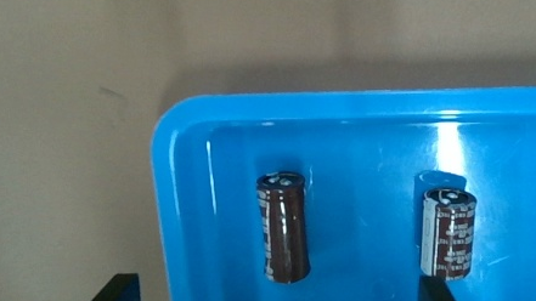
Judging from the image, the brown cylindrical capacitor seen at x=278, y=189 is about 6.5cm long.
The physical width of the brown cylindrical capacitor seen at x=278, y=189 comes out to 2.4cm.
